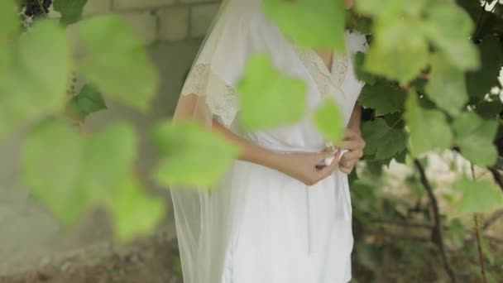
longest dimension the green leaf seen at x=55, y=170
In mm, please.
90 millimetres, roughly.
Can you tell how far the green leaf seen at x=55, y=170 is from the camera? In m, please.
I'd say 0.971 metres.
